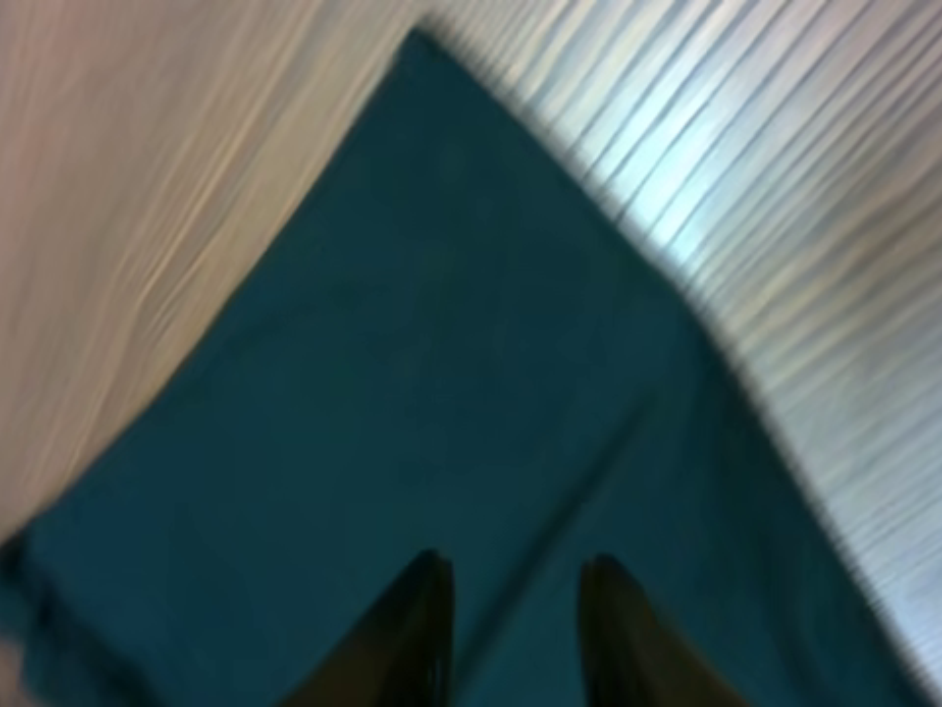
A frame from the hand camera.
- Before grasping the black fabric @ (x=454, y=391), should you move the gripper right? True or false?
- false
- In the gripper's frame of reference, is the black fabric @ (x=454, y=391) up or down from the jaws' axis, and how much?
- The gripper's vertical error to the black fabric @ (x=454, y=391), expressed in its own frame, is 6.5 cm down.
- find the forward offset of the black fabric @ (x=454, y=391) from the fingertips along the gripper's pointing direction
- Depth-wise, along the approach, the black fabric @ (x=454, y=391) lies in front of the fingers by 18.2 cm.
